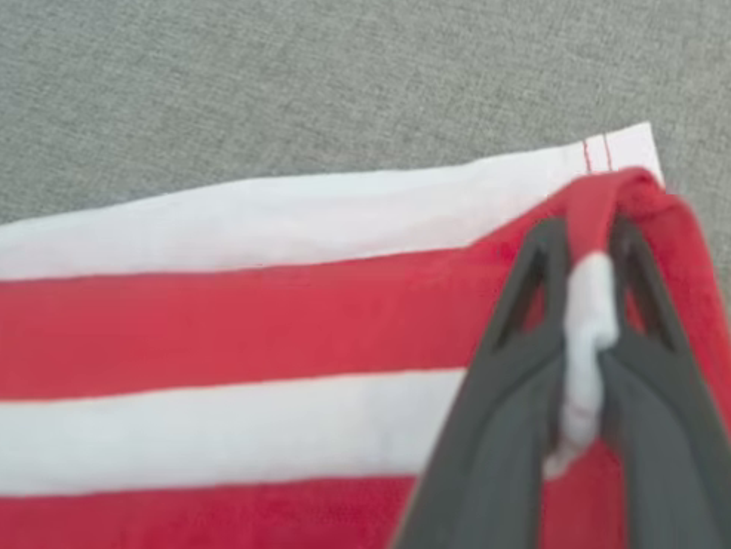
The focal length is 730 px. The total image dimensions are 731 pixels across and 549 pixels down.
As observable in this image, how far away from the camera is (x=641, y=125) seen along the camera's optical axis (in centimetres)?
16.5

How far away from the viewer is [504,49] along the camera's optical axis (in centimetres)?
18.8

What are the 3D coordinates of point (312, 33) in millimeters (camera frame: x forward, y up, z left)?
(205, 65, 15)

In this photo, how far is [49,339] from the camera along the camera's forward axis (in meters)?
0.17

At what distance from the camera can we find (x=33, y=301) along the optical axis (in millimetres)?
174

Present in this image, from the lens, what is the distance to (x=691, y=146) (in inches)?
6.45

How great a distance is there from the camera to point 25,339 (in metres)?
0.17

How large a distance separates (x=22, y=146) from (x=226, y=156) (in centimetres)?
5.3

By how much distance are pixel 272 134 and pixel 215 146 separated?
0.01 metres

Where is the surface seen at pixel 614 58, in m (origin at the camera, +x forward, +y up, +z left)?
(0.179, 0.057, -0.063)

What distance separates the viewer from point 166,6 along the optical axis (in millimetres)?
221

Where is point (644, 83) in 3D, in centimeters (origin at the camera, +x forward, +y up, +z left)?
(17.4, 4.9, -6.9)

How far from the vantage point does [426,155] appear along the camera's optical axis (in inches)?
7.13

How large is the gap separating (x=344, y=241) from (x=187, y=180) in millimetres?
47

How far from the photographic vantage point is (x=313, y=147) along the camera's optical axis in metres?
0.19
